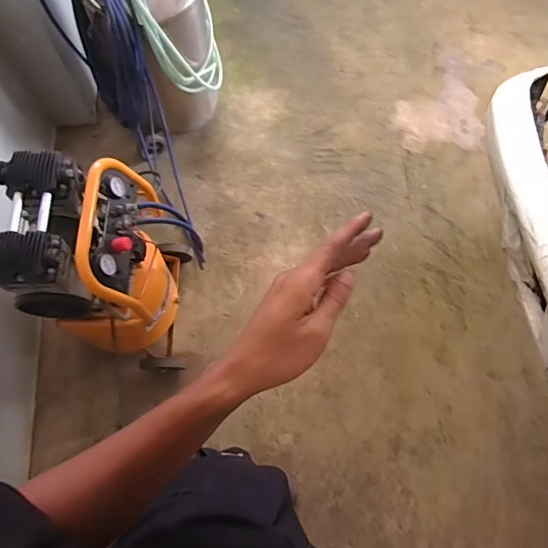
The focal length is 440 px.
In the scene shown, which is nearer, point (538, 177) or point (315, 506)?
point (538, 177)

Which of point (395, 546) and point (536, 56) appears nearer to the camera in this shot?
point (395, 546)

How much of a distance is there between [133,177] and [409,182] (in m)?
1.205

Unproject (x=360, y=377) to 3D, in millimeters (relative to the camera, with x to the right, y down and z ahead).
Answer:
(290, 345, 1468)

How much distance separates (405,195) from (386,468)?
1039mm

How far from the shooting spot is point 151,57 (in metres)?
1.393

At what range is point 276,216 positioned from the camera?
161.3 cm

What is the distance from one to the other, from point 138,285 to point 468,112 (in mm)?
1581

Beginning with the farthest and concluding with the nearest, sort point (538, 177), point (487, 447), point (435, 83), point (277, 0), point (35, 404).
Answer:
point (277, 0)
point (435, 83)
point (487, 447)
point (35, 404)
point (538, 177)

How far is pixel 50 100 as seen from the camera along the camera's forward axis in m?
1.681

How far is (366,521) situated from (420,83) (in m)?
1.759

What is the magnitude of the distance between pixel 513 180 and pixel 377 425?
0.876 meters

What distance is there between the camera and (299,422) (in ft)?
4.825

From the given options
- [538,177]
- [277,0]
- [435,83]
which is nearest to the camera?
[538,177]

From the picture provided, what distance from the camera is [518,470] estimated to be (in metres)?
1.421

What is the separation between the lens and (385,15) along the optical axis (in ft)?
6.856

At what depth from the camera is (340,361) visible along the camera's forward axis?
5.693 feet

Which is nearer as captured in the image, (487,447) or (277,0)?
(487,447)

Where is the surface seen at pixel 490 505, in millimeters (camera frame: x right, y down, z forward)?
(680, 725, 1374)

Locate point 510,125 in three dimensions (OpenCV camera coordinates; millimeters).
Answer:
(621, -390, 1138)

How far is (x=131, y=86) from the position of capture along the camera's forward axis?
146.1cm

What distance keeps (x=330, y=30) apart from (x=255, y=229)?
47.42 inches

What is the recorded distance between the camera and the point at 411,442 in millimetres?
1487
